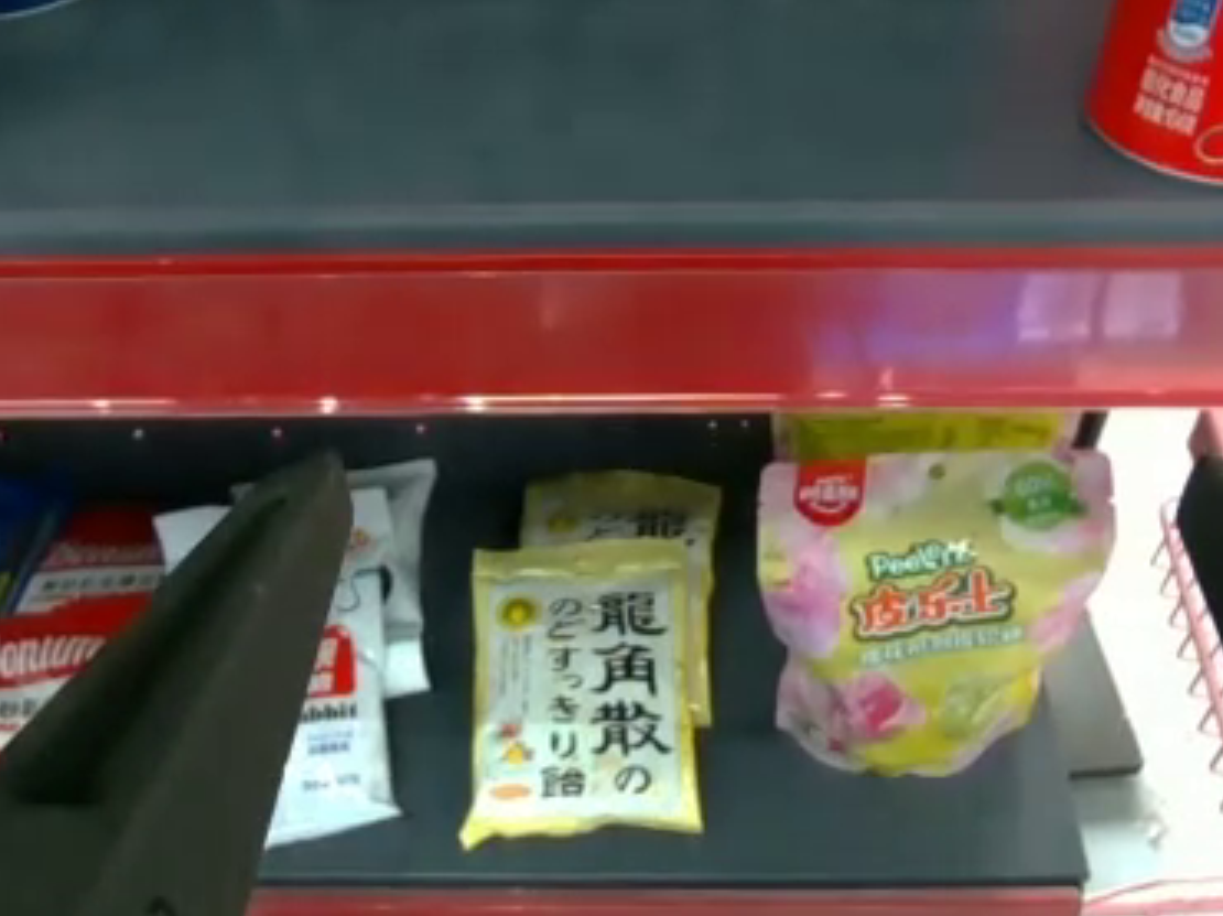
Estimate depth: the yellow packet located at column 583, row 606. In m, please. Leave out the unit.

0.671

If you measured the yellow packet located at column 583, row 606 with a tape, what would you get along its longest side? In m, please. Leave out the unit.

0.177

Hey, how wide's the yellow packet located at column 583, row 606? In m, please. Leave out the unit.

0.125

